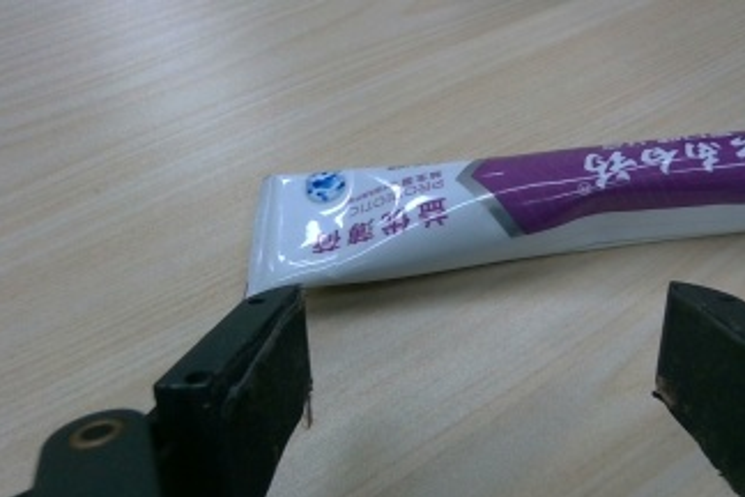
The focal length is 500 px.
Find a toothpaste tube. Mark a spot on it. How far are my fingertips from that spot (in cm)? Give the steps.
Where the fingertips would meet: pixel (488, 309), depth ≈ 11.4 cm
Toothpaste tube: pixel (355, 224), depth ≈ 14.1 cm
Ahead = object depth - fingertip depth = 14.1 - 11.4 = 2.7 cm
Right of the fingertips ≈ -3.5 cm
Down from the fingertips ≈ -2.2 cm
Distance = √(ahead² + right² + down²) = √(2.7² + (-3.5)² + (-2.2)²) = 4.9 cm
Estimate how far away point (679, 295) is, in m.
0.089
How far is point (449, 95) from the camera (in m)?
0.192
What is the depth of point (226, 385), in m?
0.066
